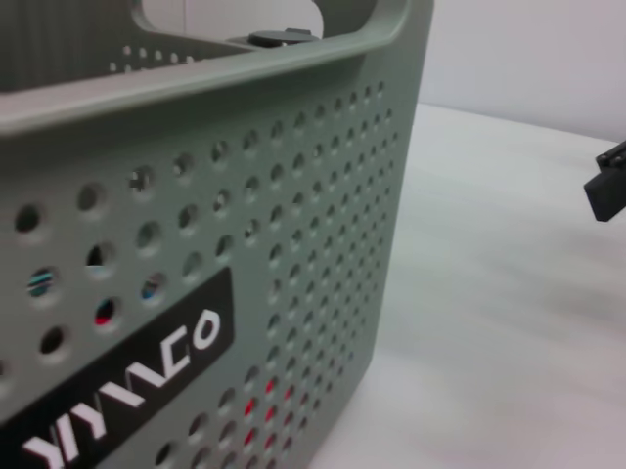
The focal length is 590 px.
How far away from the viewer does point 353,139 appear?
0.17 meters

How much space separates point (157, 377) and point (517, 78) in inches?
26.73

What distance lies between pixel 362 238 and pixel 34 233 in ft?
0.44

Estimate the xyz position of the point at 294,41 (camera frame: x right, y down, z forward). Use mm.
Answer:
(-7, -129, 390)

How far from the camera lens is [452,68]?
73.0 centimetres

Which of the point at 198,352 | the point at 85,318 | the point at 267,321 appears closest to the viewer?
the point at 85,318

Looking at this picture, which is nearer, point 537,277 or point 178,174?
point 178,174

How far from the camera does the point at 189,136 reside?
10.7cm

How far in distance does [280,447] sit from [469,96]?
63.5cm

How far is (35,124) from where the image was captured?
0.235ft

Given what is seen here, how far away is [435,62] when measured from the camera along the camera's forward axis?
2.411ft

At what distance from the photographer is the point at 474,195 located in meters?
0.49

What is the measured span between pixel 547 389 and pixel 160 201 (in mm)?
236

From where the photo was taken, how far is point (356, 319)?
22.2cm

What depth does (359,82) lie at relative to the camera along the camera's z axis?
16.6 cm

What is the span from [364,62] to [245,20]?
699 millimetres

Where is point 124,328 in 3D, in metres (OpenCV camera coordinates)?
(-0.032, 0.016, 0.105)

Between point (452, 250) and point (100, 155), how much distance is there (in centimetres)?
33.7

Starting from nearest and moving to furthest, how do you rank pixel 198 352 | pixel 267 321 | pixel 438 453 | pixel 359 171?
pixel 198 352, pixel 267 321, pixel 359 171, pixel 438 453

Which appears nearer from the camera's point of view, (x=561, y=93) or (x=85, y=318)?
(x=85, y=318)

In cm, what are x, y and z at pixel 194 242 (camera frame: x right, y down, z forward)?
(-2.2, 0.1, 11.6)

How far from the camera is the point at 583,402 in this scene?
27.4 cm

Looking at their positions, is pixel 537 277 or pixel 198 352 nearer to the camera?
pixel 198 352
